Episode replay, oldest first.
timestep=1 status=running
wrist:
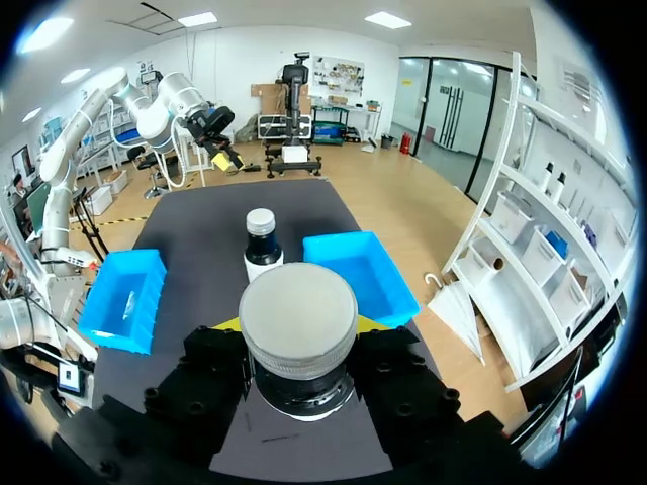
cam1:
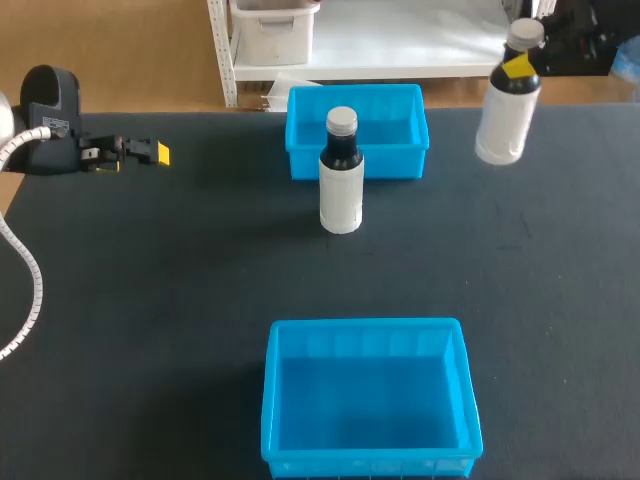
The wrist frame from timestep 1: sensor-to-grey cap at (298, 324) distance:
0.07 m
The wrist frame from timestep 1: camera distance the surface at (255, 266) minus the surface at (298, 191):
-0.45 m
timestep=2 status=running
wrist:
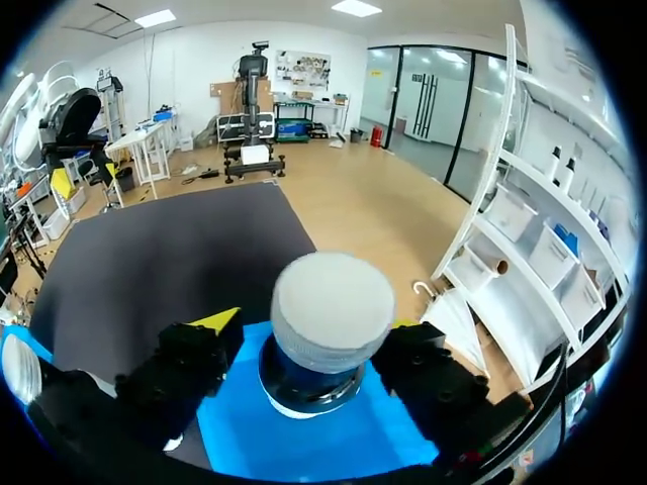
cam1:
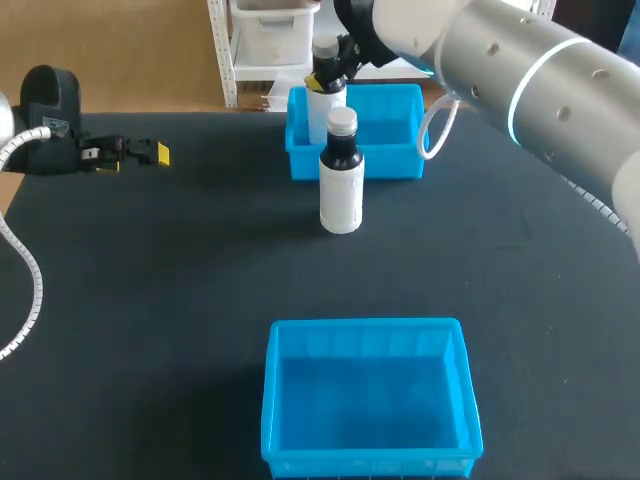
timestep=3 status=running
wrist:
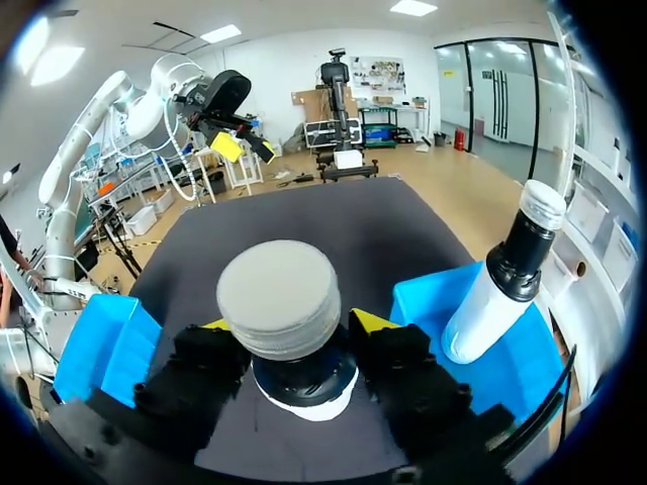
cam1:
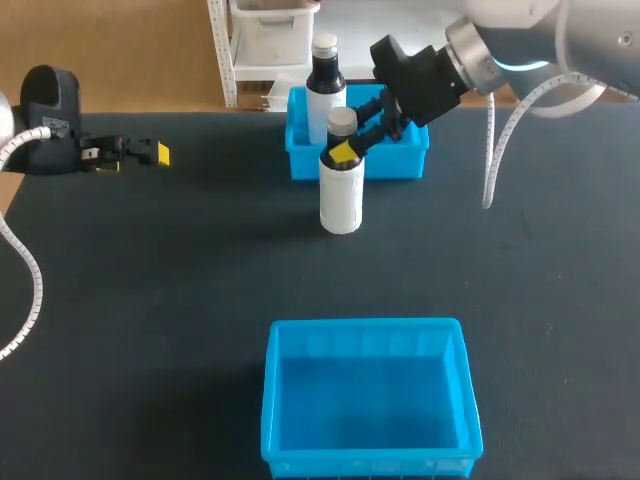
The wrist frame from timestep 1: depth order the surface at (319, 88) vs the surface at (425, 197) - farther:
the surface at (319, 88)
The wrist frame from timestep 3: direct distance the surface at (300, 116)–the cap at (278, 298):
4.19 m
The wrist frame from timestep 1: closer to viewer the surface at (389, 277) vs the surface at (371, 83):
the surface at (389, 277)
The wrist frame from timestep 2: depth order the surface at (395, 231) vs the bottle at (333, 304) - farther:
the surface at (395, 231)
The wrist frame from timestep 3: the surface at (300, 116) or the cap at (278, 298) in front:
the cap at (278, 298)
